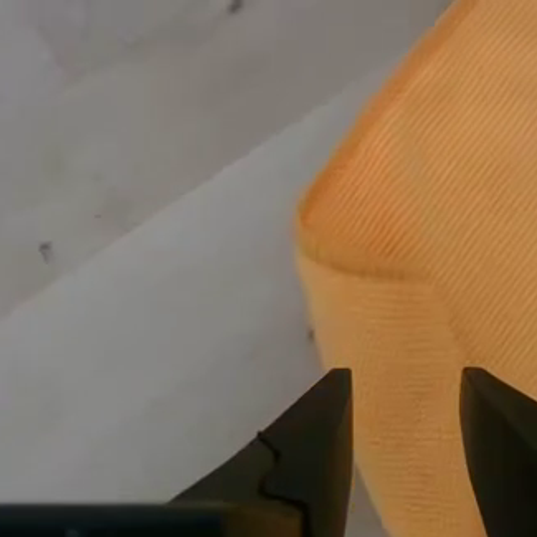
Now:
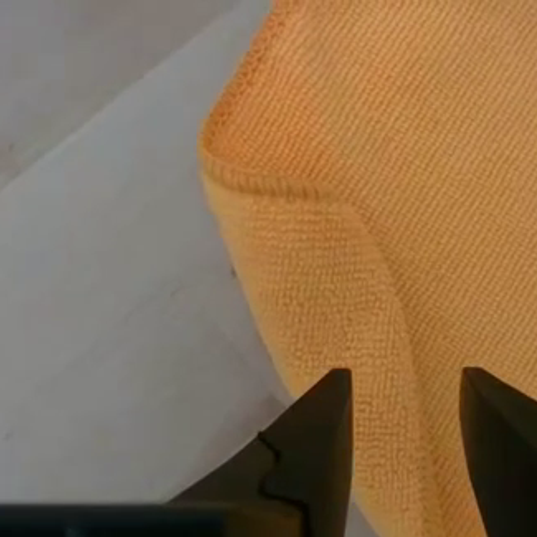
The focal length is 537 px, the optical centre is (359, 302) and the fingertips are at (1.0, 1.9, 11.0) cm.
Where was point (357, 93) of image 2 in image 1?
[440, 183]
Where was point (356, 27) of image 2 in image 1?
[446, 123]
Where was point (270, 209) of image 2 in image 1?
[351, 277]
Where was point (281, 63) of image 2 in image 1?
[374, 152]
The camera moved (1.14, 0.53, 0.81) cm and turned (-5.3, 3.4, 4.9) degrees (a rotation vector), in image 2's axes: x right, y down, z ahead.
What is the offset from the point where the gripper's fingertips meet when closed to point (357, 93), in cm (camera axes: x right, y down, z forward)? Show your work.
In image 1: (440, 183)
Lens distortion: small
Without the rotation = (440, 183) rotated by (5.3, -3.4, -4.9) degrees = (397, 125)
Shift in x = 397 - 357 = 40 px
Pixels from centre = 397 - 359 = 38 px
Depth = (focal length * move right - pixels from centre * move ahead) / shift = (537 * 1.14 - 38 * 0.81) / 40 = (612.18 - 30.78) / 40 = 581.4 / 40 = 14.5 cm
Right of the camera = (x - centre x) * depth / focal length = (357 - 359) * 14.5 / 537 = -0.1 cm
Down from the camera = (y - centre y) * depth / focal length = (93 - 302) * 14.5 / 537 = -5.6 cm
Offset = (right, down, depth) - fingertips = (-0.1, -5.6, 14.5) - (1.0, 1.9, 11.0) = (-1.1, -7.5, 3.5) cm
Between the fingers? no
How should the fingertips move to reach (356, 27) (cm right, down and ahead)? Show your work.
In image 1: (446, 123)
Lens distortion: small
Without the rotation = (446, 123) rotated by (5.3, -3.4, -4.9) degrees = (398, 62)
Shift in x = 398 - 356 = 42 px
Pixels from centre = 398 - 359 = 39 px
Depth = (focal length * move right - pixels from centre * move ahead) / shift = (537 * 1.14 - 39 * 0.81) / 42 = (612.18 - 31.59) / 42 = 580.59 / 42 = 13.8 cm
Right of the camera = (x - centre x) * depth / focal length = (356 - 359) * 13.8 / 537 = -0.1 cm
Down from the camera = (y - centre y) * depth / focal length = (27 - 302) * 13.8 / 537 = -7.1 cm
Offset = (right, down, depth) - fingertips = (-0.1, -7.1, 13.8) - (1.0, 1.9, 11.0) = (-1.1, -9.0, 2.8) cm
Between the fingers? no
